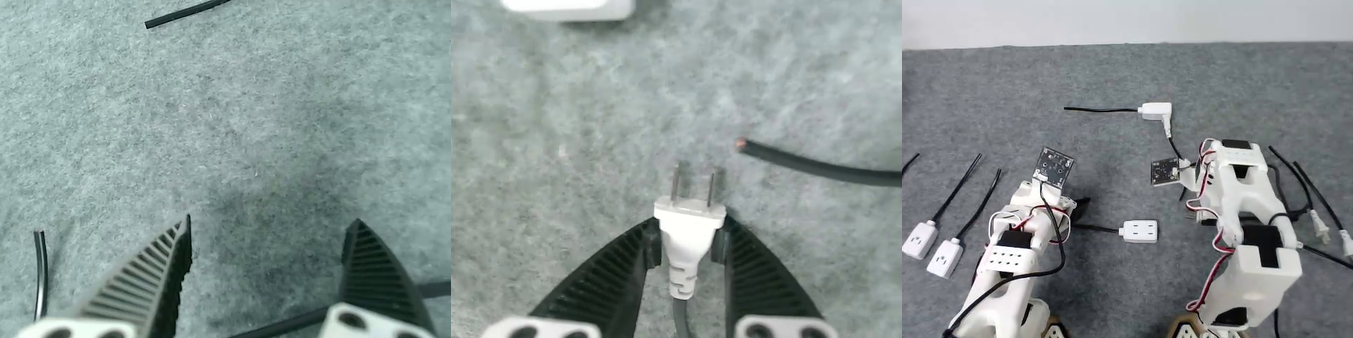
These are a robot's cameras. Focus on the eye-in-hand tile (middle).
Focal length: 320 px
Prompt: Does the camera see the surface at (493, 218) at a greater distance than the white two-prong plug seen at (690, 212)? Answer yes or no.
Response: Yes

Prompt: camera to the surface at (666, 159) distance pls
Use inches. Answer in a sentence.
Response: The range from the camera to the surface at (666, 159) is 4.7 in.

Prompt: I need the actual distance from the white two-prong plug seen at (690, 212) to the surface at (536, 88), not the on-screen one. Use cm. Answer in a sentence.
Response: The distance from the white two-prong plug seen at (690, 212) to the surface at (536, 88) is 7.0 cm.

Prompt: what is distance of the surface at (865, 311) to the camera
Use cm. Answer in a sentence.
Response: The estimated depth of the surface at (865, 311) from the camera is 13.8 cm.

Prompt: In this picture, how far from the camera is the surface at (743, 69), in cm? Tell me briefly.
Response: The surface at (743, 69) sits 10.2 cm from the camera.

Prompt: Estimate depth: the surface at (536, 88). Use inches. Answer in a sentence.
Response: The surface at (536, 88) has a depth from the camera of 4.5 in.

